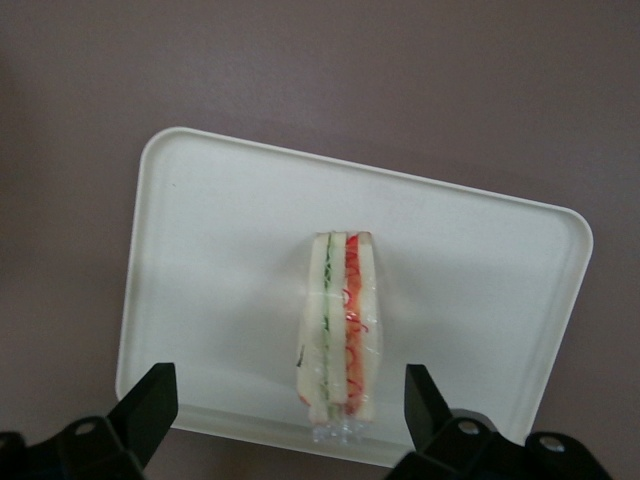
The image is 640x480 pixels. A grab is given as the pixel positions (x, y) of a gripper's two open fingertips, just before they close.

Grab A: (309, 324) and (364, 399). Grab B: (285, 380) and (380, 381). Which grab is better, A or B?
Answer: B

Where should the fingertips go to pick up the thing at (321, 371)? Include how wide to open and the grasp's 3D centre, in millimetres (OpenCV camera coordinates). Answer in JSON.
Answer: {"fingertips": [[287, 361], [386, 364]], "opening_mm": 72, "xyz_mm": [11, 86, 283]}

